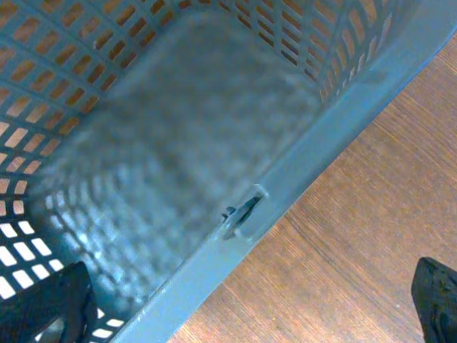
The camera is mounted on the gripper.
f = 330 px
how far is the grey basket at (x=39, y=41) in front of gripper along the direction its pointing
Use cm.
about 23.7 centimeters
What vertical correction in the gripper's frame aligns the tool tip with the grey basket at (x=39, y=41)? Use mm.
up by 42 millimeters
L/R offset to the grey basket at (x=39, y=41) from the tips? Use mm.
left by 193 millimeters
